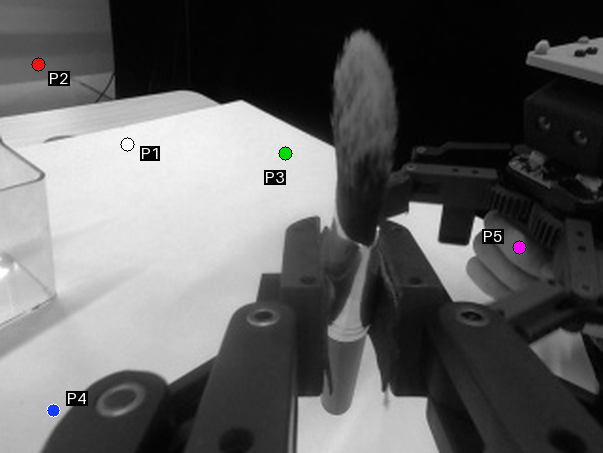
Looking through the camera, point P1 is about 41.5 cm away.
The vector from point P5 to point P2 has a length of 168.9 cm.
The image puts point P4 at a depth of 19.6 cm.
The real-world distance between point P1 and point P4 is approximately 28.4 cm.
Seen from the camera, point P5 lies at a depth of 20.3 cm.
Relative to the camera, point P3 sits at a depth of 48.9 cm.
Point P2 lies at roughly 142.0 cm from the camera.
